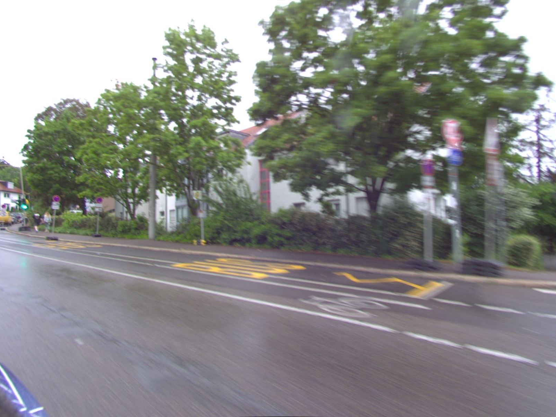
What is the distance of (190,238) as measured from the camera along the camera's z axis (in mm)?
17582

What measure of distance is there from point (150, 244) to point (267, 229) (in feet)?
21.3

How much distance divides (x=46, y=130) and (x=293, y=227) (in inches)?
1201

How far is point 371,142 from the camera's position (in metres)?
11.7

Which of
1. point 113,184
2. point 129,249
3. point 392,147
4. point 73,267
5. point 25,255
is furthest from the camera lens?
point 113,184

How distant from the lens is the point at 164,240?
62.4ft

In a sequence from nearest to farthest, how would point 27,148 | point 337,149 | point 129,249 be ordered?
point 337,149 → point 129,249 → point 27,148

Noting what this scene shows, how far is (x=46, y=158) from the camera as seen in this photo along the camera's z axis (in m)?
35.0

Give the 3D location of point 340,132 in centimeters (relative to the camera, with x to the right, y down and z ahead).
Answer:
(169, -200, 937)

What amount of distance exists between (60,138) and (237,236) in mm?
34547

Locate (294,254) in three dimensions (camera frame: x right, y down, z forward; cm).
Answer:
(58, 154, 1188)

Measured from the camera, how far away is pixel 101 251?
49.6 ft

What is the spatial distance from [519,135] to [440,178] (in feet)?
8.91

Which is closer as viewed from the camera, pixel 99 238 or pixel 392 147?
pixel 392 147

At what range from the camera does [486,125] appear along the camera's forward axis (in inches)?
380

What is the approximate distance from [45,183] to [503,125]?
37130mm

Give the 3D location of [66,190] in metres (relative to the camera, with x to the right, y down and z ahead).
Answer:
(-20.51, -1.70, 33.91)

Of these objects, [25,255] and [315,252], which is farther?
[25,255]

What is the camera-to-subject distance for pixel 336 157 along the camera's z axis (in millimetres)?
9157

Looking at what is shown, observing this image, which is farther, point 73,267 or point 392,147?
point 392,147

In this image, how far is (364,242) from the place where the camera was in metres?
11.6

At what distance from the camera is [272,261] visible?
35.6ft

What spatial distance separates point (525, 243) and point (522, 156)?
417cm
